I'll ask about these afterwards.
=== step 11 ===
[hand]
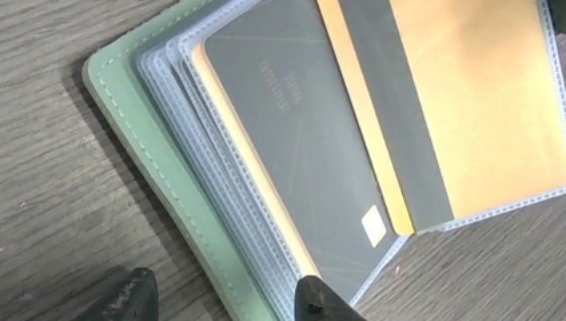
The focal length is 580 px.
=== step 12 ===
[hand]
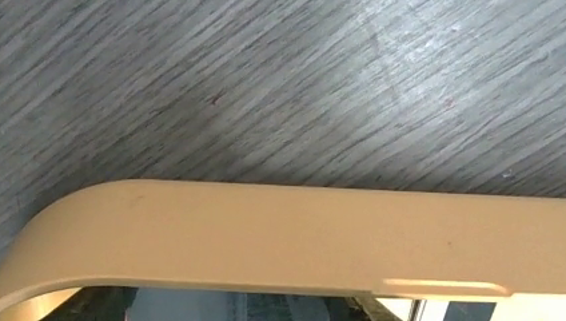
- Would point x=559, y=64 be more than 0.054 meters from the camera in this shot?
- yes
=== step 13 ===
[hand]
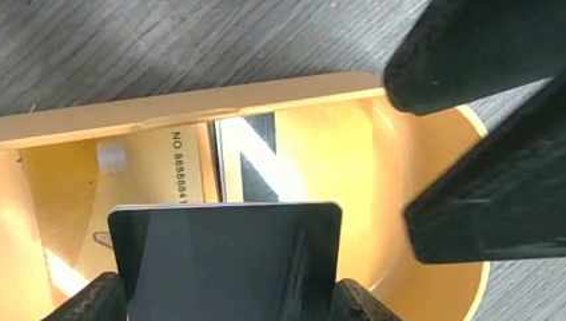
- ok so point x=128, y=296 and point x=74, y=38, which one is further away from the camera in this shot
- point x=74, y=38
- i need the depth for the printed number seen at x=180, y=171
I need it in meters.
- 0.187 meters
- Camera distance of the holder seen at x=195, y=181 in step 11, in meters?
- 0.149 meters
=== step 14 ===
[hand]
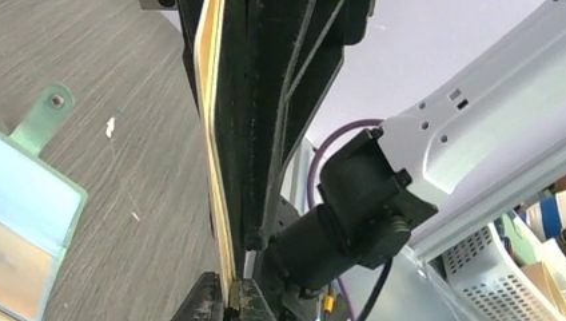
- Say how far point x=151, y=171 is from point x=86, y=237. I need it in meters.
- 0.117 meters
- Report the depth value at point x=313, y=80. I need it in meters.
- 0.187 meters
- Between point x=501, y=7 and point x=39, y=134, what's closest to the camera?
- point x=39, y=134
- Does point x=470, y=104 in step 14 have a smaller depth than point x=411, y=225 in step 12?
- no
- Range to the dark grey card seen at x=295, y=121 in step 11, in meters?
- 0.156 meters
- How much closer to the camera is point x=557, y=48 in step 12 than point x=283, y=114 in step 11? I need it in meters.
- 0.023 meters
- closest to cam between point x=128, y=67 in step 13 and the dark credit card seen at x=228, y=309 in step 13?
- the dark credit card seen at x=228, y=309 in step 13
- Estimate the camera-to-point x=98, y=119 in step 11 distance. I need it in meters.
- 0.141 meters
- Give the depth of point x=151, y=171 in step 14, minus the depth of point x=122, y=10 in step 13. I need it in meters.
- 0.297 meters
